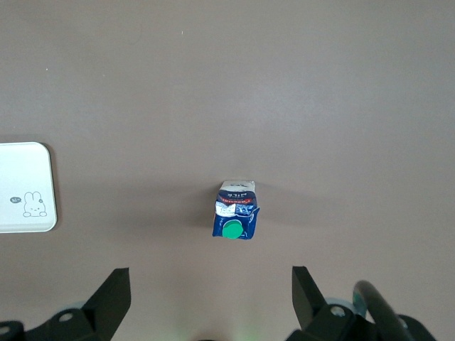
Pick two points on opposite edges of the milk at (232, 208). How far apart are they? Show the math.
Actual size: about 7.7 cm
Edges: (214, 207), (259, 211)
Size in the image = sqrt((259 - 214)^2 + (211 - 207)^2) = 45 px
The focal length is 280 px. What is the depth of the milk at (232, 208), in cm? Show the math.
Distance = focal length * actual size / size in the image = 280 * 7.7 / 45 = 47.9 cm
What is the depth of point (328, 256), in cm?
65.8
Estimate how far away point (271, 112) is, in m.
0.62
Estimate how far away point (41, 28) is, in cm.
61.7
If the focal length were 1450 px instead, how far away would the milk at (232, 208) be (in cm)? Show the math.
Distance = focal length * actual size / size in the image = 1450 * 7.7 / 45 = 248.1 cm
